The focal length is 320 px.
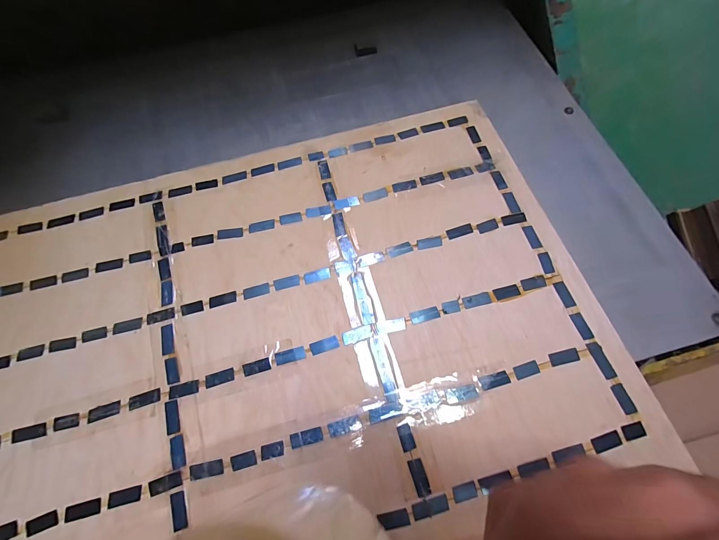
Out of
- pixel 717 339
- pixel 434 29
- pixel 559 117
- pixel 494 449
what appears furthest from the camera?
pixel 434 29

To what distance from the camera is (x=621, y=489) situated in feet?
0.35

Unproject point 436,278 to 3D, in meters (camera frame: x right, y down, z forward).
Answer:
(0.108, 0.012, 0.445)

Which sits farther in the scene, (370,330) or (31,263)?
(31,263)

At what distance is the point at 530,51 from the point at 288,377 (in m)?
0.77

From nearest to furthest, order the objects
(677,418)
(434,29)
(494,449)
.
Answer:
(494,449) → (434,29) → (677,418)

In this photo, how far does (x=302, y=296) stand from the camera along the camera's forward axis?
44.3cm

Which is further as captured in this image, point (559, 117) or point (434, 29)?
point (434, 29)

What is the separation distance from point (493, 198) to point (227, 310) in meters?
0.43

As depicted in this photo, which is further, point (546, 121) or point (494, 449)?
point (546, 121)

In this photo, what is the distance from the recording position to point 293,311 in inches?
17.07

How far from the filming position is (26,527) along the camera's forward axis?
352 millimetres

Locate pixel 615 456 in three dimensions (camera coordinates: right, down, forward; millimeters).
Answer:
(290, 211, 360)

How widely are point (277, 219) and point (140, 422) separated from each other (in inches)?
12.41

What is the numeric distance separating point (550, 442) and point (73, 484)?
55.2cm

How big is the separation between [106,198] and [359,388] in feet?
1.62

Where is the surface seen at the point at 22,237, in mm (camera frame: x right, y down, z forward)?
(-515, -50, 487)

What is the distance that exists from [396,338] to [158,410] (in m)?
0.31

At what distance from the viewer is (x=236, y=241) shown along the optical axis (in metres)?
0.48

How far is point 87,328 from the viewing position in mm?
433

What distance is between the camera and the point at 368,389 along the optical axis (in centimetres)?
39.5

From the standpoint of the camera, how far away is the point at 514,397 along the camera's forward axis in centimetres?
38.8

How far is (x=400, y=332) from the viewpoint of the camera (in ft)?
1.38
